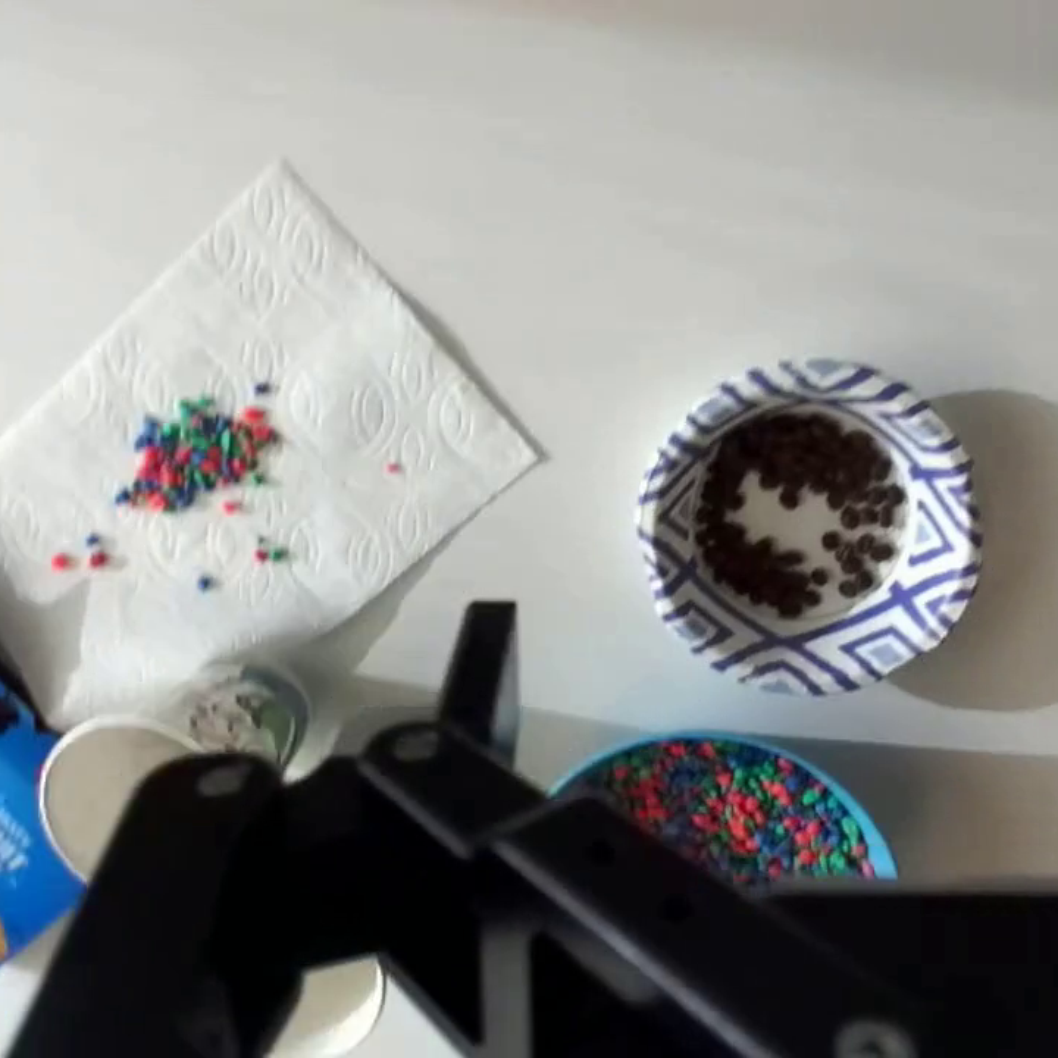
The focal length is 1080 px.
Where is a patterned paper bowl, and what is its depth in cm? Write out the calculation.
Location: (823, 651)
Endpoints: (785, 361), (832, 693)
Span in the image = sqrt((832 - 785)^2 + (693 - 361)^2) = 335 px
Actual span: about 14.7 cm
Depth = focal length * actual span / span in the image = 1080 * 14.7 / 335 = 47.4 cm
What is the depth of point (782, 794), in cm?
48.3
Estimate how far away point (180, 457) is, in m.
0.53
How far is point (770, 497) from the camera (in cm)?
49.2
